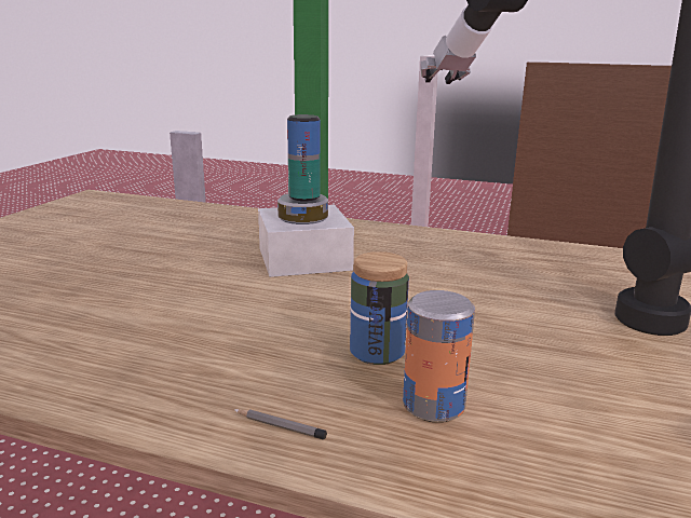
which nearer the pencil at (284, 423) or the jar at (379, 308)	the pencil
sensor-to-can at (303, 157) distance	37.9 inches
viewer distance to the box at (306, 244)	38.2 inches
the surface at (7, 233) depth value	45.8 inches
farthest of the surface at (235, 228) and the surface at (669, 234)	the surface at (235, 228)
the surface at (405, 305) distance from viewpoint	27.8 inches
